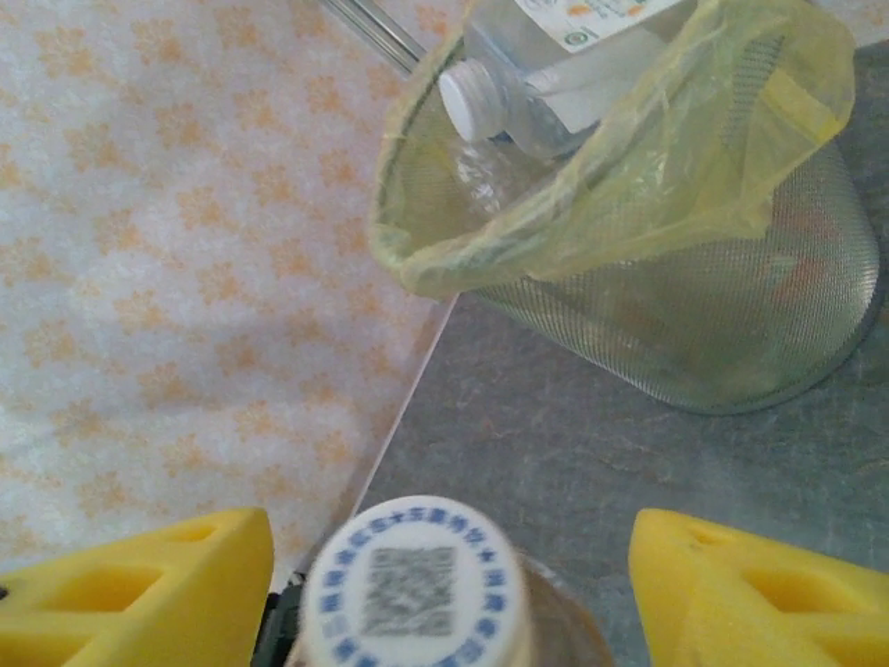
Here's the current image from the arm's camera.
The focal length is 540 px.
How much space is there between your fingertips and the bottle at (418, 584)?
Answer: Around 2.2 centimetres
